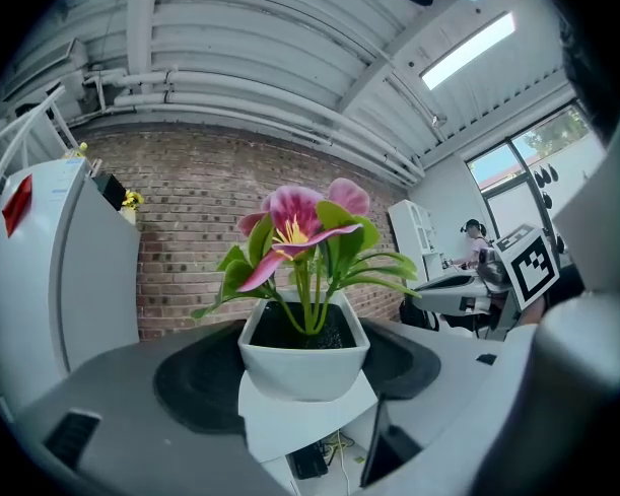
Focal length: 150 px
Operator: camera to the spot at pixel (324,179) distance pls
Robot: I'd say 1.449 m.
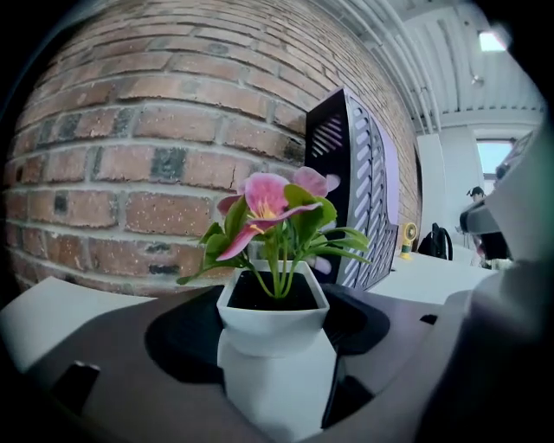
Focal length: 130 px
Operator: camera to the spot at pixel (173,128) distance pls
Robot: I'd say 0.117 m.
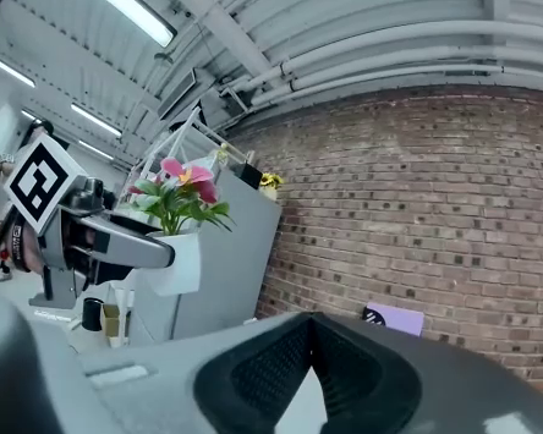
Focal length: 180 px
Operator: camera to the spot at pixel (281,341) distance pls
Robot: I'd say 0.077 m.
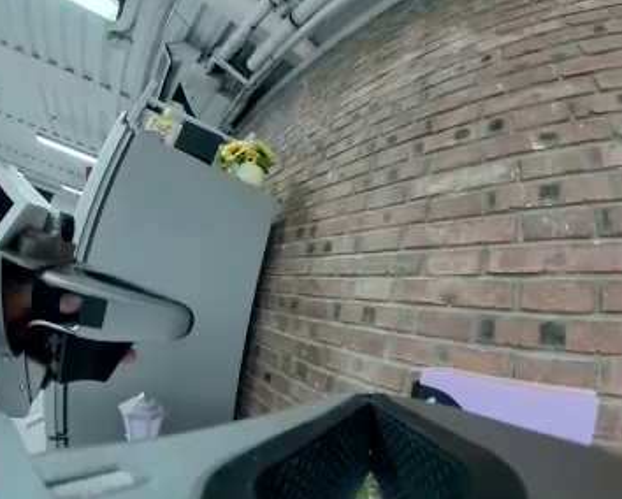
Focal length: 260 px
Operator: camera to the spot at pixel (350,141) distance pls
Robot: I'd say 0.842 m.
